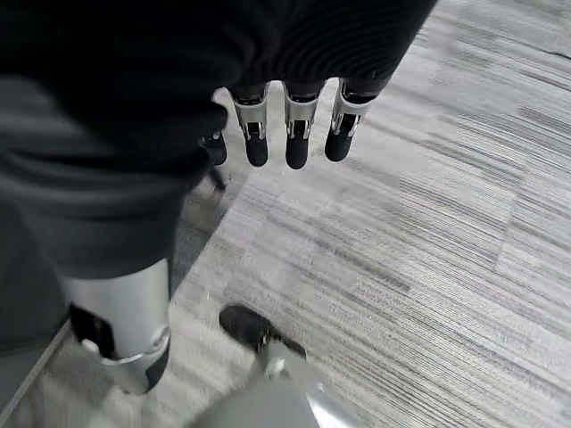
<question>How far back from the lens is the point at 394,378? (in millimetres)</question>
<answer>517 millimetres</answer>
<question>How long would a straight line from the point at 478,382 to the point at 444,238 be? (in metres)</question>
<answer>0.268 metres</answer>
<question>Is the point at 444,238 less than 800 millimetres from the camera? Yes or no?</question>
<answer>yes</answer>
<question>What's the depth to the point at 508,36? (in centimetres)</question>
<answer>73.0 centimetres</answer>
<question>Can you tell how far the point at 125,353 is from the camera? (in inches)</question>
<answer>3.0 inches</answer>
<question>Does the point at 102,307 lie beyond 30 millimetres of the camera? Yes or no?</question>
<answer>yes</answer>
